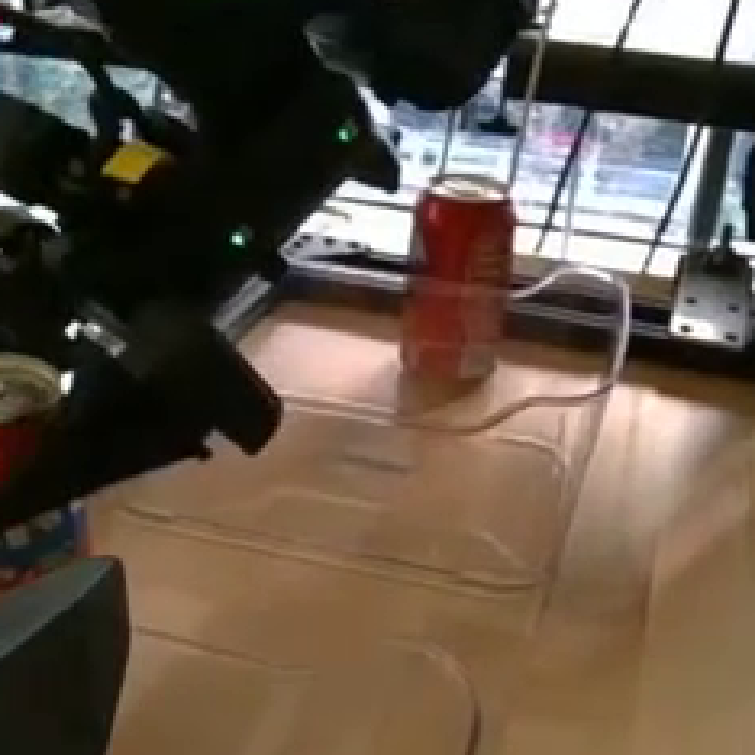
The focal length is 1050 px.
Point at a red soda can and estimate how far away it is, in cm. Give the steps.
Pixel: (459, 256)
Opposite edges: (446, 379), (471, 174)
Size in pixels = sqrt((471 - 446)^2 + (379 - 174)^2) = 207 px
True size: about 12.5 cm
Depth = focal length * true size / size in pixels = 1050 * 12.5 / 207 = 63.4 cm
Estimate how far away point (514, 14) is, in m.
0.415
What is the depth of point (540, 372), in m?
0.675
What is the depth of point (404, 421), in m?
0.611
